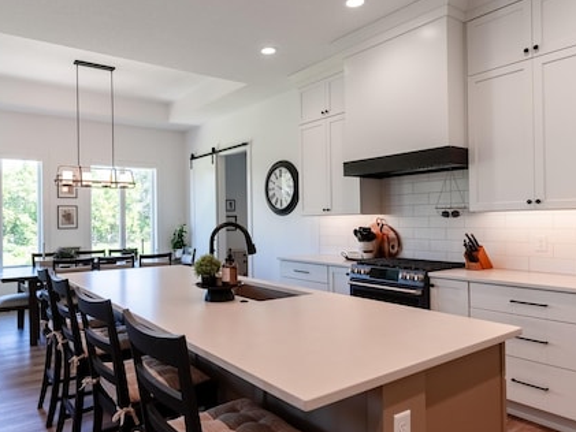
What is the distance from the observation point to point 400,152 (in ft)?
11.6

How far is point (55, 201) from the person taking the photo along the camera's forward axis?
6352mm

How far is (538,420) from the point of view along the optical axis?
2811 mm

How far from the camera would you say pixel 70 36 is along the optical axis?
3.50 meters

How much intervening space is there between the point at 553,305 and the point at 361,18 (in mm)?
2393

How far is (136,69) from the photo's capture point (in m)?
5.27

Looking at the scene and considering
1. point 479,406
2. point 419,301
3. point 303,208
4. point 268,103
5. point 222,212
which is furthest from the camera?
point 222,212

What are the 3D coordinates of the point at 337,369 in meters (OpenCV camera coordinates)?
(0.13, 0.42, 1.21)

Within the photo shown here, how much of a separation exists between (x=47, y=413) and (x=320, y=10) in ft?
11.3

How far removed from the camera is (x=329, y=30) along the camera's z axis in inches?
146

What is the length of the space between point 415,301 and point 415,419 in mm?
2055

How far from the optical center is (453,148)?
3.25 metres

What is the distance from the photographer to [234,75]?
4706mm

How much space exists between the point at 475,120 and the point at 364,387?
270 cm

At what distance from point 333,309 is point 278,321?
36cm

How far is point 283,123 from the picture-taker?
5437 millimetres

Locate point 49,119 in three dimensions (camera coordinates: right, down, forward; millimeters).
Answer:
(-3561, -1444, 6313)

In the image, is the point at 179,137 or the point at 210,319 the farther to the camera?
the point at 179,137

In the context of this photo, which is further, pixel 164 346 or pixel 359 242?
pixel 359 242

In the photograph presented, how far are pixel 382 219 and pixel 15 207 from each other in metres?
5.16

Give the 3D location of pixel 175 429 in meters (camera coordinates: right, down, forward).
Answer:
(-0.35, 0.67, 1.33)

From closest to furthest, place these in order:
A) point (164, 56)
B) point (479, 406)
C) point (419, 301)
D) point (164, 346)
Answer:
point (164, 346), point (479, 406), point (419, 301), point (164, 56)
